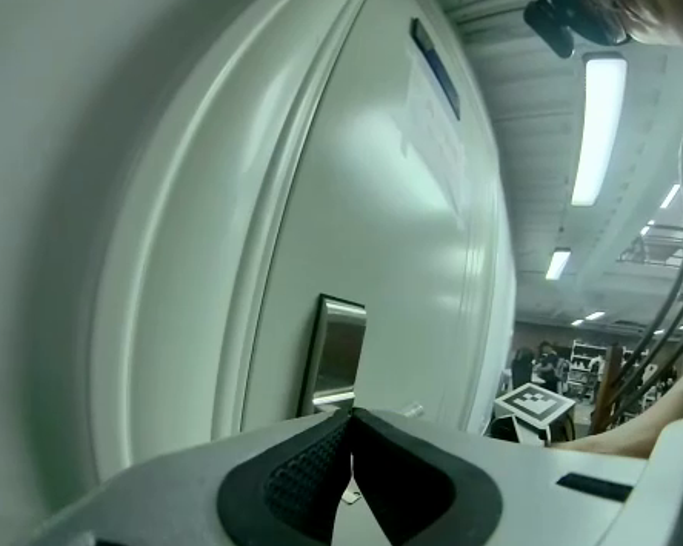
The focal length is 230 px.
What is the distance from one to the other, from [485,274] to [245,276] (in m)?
0.932

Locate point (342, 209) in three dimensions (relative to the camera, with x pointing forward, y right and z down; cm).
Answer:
(24.3, 0.1, -6.7)

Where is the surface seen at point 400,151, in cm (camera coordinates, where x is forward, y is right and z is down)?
(33.2, 8.9, -18.6)

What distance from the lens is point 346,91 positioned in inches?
9.57

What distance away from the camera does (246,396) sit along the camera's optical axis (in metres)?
0.165

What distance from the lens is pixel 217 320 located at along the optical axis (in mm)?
142

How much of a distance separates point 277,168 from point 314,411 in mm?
224

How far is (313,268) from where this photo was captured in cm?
21.6

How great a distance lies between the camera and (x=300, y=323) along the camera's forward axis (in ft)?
0.678

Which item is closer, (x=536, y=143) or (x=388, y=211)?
(x=388, y=211)

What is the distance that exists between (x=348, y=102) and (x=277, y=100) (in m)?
0.119

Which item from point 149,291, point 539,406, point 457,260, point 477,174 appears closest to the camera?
point 149,291

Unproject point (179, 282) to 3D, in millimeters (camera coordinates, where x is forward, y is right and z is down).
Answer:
(116, -92, 4)

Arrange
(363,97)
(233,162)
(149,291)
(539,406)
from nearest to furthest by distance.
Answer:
(149,291) → (233,162) → (539,406) → (363,97)

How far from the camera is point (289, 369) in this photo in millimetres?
198

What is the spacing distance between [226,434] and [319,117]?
0.983 feet

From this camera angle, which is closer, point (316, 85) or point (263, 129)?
point (263, 129)

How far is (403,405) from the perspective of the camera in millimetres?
373

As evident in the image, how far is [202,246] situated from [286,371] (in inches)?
5.13

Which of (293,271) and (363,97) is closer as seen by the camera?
(293,271)

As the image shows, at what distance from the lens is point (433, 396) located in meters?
0.489

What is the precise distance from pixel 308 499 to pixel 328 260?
0.638 ft

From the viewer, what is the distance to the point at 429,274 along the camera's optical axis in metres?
0.422
